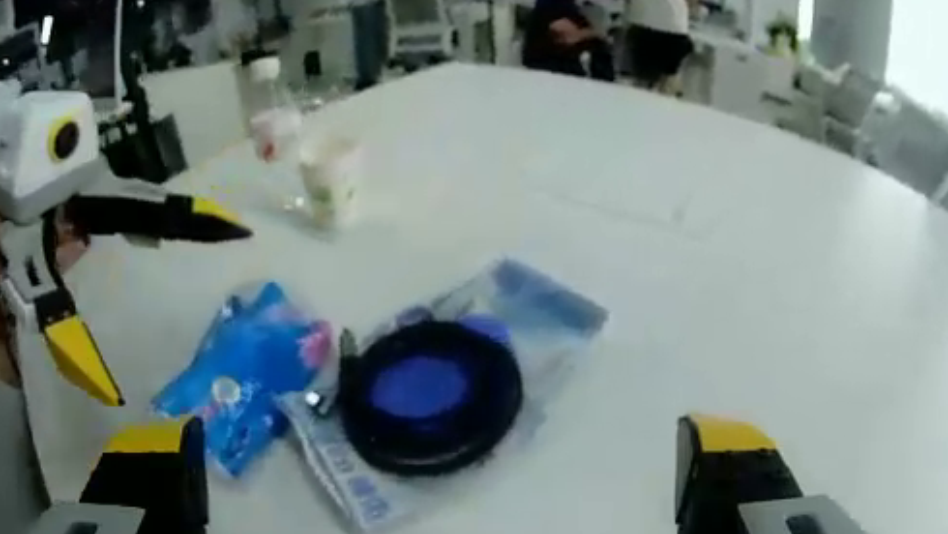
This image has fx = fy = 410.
<question>the paper cup at (331, 163) how wide
Give it in centimetres.</question>
<answer>5.4 centimeters</answer>
<question>Out of the blue packet at (262, 349) and the paper cup at (331, 163), which one is the farther away?</question>
<answer>the paper cup</answer>
